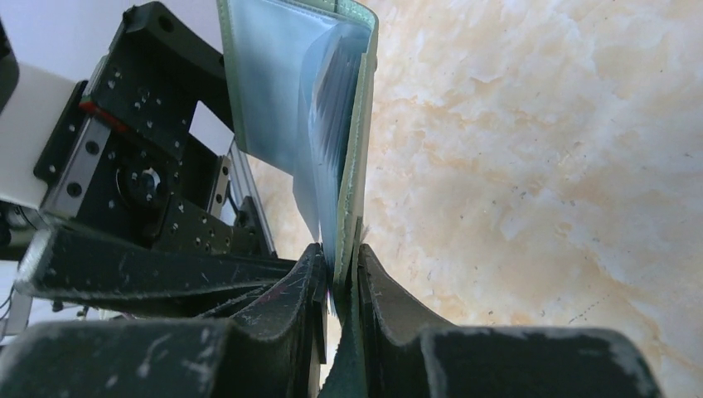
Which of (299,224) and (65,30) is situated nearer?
(299,224)

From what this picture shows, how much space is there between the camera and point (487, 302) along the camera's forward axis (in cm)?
21.9

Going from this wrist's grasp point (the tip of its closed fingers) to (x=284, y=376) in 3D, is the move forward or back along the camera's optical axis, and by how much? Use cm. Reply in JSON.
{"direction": "back", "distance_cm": 9.7}

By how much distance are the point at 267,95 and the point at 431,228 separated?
0.154 metres

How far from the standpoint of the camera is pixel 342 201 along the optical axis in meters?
0.120

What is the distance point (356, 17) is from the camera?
13.1 cm

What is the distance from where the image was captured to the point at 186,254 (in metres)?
0.153

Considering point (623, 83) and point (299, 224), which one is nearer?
point (623, 83)

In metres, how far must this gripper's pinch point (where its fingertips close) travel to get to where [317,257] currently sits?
0.028

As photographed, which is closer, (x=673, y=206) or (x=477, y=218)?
(x=673, y=206)

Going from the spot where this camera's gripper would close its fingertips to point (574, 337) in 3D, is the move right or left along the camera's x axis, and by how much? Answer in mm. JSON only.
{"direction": "right", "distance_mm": 25}

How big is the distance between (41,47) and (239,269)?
0.636 meters

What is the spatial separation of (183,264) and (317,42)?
10.7 centimetres

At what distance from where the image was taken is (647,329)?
6.06 inches

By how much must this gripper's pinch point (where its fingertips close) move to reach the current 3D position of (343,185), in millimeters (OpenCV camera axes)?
(1, -26, -28)

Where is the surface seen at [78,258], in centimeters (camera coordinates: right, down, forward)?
(-9.9, 2.1, 12.9)

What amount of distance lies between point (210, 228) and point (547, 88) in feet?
0.691

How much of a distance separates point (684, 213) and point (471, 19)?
193 mm

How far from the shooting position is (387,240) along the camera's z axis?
0.305m

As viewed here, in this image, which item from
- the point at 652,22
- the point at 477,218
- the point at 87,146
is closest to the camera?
the point at 87,146

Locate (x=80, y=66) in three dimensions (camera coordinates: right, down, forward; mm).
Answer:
(-446, -222, 583)

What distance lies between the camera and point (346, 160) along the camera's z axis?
0.122 metres

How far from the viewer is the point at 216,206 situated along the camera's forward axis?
8.26 inches

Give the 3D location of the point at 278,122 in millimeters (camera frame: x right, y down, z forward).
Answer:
(-38, -41, 185)

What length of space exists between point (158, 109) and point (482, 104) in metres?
0.200

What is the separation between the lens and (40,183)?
0.137m

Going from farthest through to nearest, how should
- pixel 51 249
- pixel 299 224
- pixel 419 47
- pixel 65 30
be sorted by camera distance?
pixel 65 30 > pixel 299 224 > pixel 419 47 > pixel 51 249
